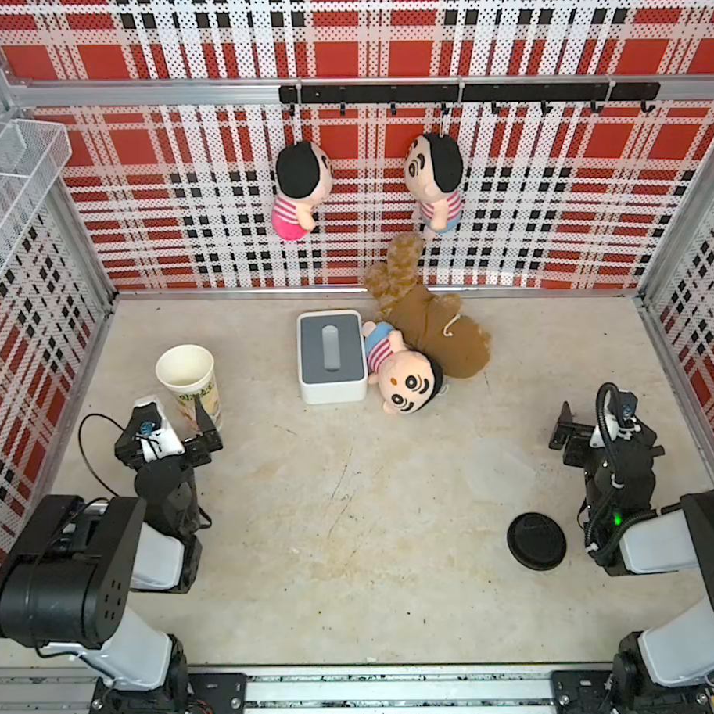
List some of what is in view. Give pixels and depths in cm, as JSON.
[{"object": "blue striped hanging plush doll", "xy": [433, 166], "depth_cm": 93.4}, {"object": "pink hanging plush doll", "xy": [302, 174], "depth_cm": 95.9}, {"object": "brown plush teddy bear", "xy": [428, 320], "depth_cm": 103.5}]
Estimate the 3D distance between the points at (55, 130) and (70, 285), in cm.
34.6
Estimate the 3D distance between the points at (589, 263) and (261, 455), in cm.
79.8
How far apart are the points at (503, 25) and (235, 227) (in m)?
0.607
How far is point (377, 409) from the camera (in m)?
1.041
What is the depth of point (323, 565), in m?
0.872
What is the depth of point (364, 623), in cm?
82.4
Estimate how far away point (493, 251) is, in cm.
123.2
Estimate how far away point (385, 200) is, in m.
1.121
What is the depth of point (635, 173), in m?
1.070
